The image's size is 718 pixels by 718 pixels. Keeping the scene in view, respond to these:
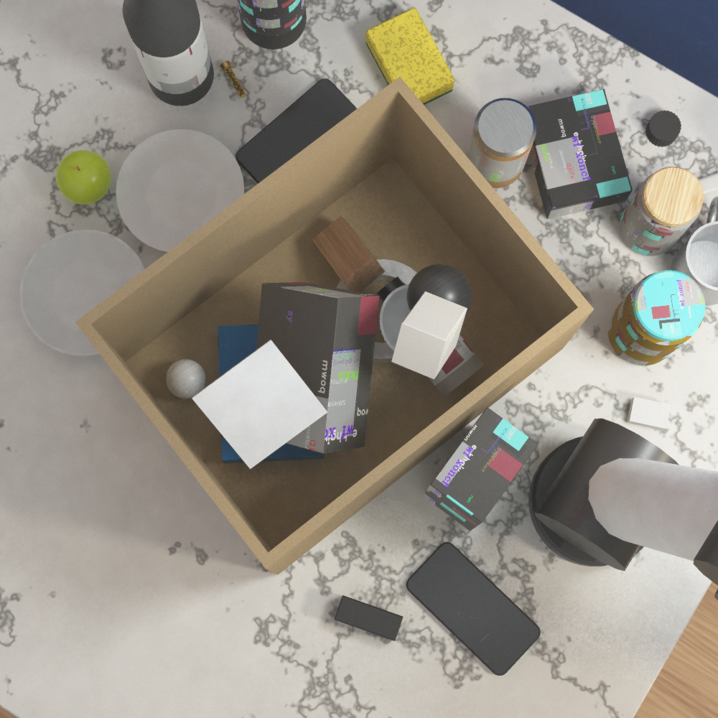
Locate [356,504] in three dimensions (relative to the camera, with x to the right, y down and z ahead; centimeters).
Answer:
(-0.3, 14.6, 147.9)

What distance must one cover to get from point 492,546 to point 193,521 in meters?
0.33

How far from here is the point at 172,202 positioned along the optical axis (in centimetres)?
165.9

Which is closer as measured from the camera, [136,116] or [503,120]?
[503,120]

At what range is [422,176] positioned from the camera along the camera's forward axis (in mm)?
1606

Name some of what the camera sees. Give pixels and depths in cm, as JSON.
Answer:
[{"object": "box", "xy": [429, 334], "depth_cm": 141.0}, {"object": "phone", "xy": [294, 129], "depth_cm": 166.9}]

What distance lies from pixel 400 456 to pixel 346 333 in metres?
0.15

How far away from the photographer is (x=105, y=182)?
1.63 m

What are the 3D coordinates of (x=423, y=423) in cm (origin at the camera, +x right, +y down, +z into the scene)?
(7.1, 7.1, 161.8)

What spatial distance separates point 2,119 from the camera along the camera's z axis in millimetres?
1679

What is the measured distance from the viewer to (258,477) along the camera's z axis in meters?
1.61

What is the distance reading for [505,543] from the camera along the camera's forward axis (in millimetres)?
1599

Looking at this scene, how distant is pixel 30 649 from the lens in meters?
1.58

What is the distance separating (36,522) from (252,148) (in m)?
0.48

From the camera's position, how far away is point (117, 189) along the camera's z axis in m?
1.65

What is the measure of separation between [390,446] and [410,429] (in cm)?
2.9

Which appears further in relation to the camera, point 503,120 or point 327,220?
point 327,220
